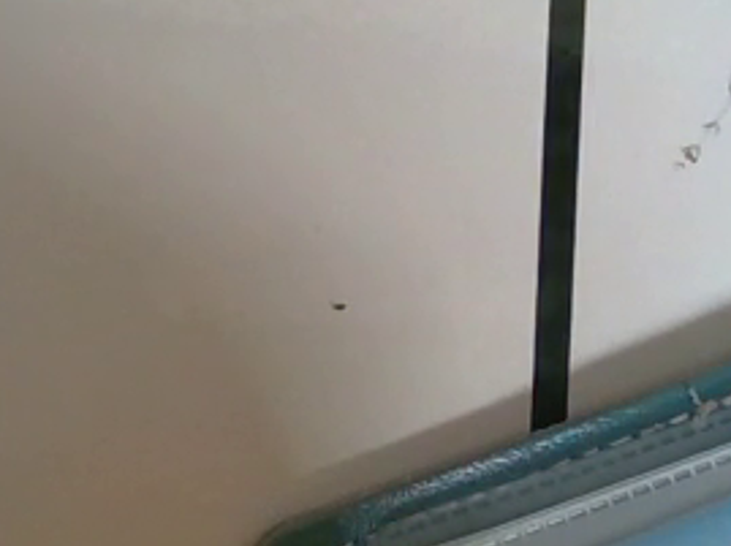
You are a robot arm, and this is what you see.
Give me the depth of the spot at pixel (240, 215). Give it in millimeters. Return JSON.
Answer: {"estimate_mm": 92}
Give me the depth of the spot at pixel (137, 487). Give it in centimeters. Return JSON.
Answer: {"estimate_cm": 9.0}
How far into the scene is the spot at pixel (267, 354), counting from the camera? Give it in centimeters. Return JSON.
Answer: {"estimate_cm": 9.3}
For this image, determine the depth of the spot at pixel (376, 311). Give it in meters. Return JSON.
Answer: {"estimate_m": 0.097}
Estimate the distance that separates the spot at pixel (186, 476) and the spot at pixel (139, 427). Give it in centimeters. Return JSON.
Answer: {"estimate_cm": 0.6}
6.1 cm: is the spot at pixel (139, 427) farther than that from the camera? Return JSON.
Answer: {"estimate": true}
